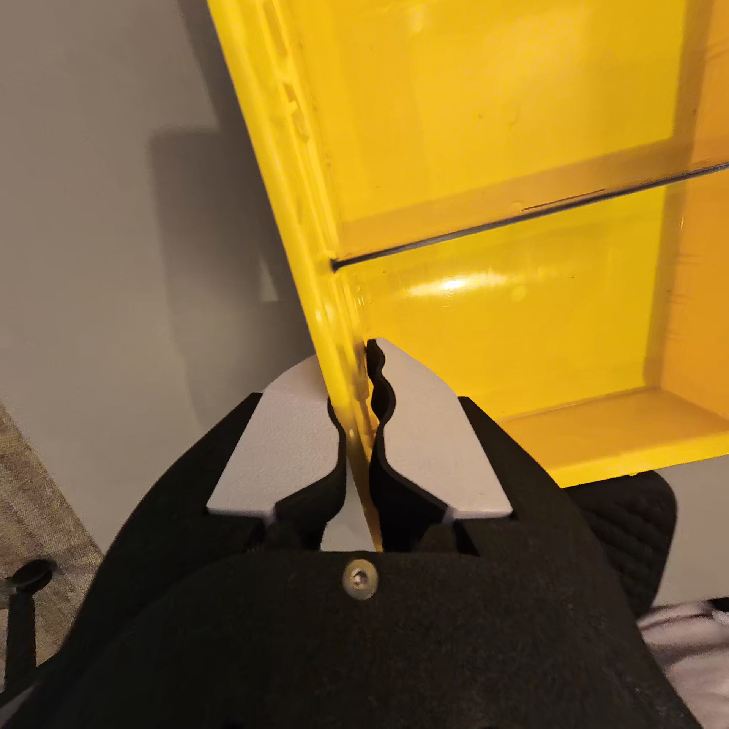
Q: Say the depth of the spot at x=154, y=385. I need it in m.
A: 0.196 metres.
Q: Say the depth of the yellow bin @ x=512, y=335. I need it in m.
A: 0.194 metres.
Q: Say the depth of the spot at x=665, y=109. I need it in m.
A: 0.154 metres.
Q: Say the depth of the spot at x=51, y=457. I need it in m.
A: 0.212 metres.
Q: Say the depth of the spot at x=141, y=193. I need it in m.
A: 0.158 metres.
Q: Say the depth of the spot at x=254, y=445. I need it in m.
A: 0.077 metres.
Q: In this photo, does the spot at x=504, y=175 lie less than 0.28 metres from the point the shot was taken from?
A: Yes.
